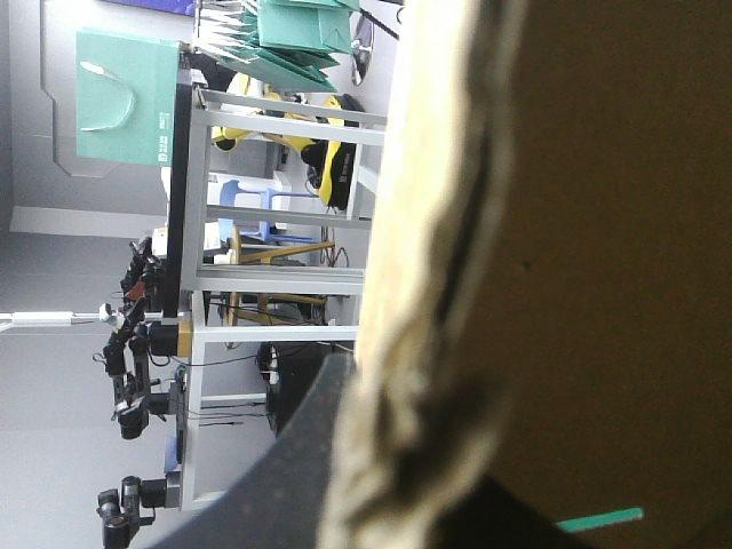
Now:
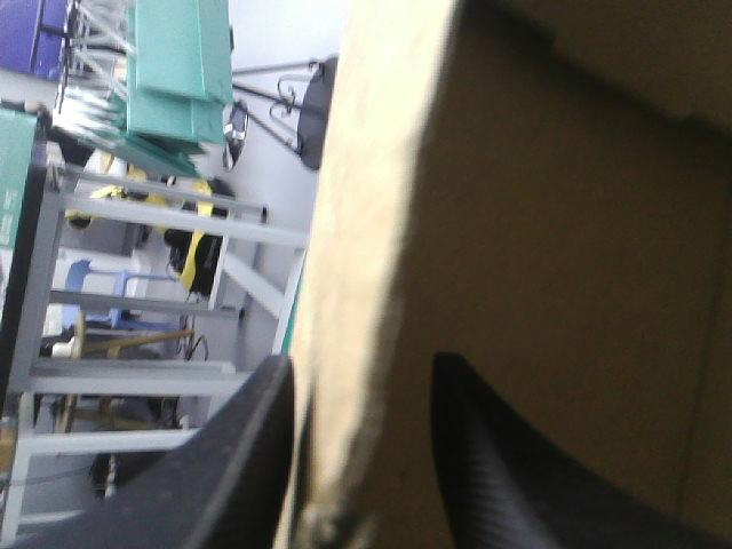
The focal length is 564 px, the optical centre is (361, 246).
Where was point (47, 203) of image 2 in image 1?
[195, 118]
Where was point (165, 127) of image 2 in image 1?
[294, 34]
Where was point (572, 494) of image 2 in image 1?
on the gripper
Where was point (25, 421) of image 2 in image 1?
[198, 314]
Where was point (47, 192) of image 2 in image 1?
[194, 109]
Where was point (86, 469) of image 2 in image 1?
[252, 357]
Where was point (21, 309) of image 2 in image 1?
[184, 219]
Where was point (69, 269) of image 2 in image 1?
[221, 188]
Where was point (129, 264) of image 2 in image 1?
[272, 184]
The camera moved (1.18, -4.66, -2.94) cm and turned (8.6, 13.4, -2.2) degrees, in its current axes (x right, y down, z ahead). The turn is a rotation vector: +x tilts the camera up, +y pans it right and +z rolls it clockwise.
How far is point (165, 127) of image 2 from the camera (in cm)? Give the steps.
Match in image 1: (294, 34)
Lens distortion: small
Corrected for the turn = (294, 34) rotated by (-8.6, -13.4, 2.2) degrees = (167, 113)
Shift in y = 113 - 127 = -14 px
Pixels from centre = 113 - 246 = -133 px
Depth = (focal length * move down - pixels from centre * move ahead) / shift = (564 * (-4.66) - (-133) * (-2.94)) / (-14) = (-2628.24 - 391.02) / (-14) = -3019.26 / (-14) = 215.7 cm
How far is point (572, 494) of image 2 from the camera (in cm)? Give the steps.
Match in image 1: it moves with the camera, so can't triangulate
Depth: about 6.9 cm
